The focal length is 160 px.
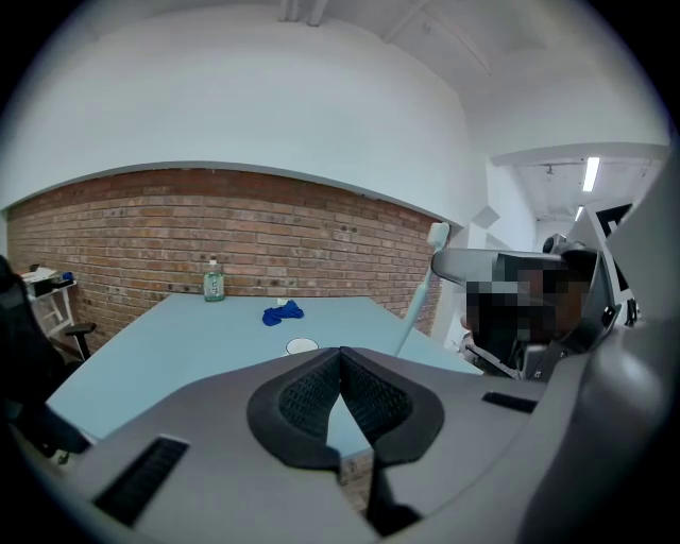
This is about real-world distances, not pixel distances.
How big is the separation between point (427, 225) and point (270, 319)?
4.488ft

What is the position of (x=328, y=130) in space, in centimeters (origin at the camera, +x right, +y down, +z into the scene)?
(-5.9, -75.7, 69.6)

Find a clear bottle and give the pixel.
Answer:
(214, 282)

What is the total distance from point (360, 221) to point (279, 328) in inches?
31.36

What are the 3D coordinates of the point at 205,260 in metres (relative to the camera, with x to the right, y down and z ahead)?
(-0.733, -0.057, 0.727)

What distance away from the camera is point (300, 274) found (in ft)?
3.09

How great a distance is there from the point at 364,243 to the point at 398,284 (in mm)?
463

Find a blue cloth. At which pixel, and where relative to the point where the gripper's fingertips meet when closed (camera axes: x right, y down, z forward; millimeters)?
[282,313], offset (-261, 134, 559)

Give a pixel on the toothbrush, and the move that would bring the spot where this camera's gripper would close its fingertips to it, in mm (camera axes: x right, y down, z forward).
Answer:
(418,293), offset (67, -32, 35)

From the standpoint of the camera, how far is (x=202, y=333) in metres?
0.46

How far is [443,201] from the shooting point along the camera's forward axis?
3.564 ft

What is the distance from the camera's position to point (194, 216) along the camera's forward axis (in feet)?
2.17

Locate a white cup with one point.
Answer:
[302, 345]

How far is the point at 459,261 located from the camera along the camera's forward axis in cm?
11.7

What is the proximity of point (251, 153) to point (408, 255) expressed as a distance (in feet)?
4.06

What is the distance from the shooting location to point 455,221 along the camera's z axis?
1184 millimetres

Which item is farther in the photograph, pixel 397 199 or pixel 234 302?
pixel 397 199

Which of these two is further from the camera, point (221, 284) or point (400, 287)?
point (400, 287)

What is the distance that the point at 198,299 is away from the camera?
692 mm

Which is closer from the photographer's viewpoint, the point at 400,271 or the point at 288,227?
the point at 288,227

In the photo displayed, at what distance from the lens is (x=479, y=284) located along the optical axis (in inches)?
4.05
